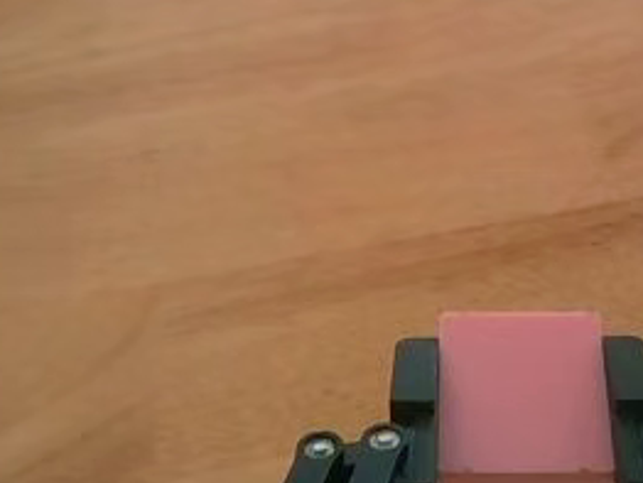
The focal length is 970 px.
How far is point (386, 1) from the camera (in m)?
0.384
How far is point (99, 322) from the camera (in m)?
0.293
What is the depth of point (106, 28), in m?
0.382
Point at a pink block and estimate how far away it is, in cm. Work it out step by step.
Pixel: (526, 413)
Edge pixels: (440, 421), (607, 421)
Size in the image = 607 - 440 = 167 px
Physical size: about 2.8 cm
Distance from the camera = focal length * physical size / size in the image = 970 * 2.8 / 167 = 16.3 cm
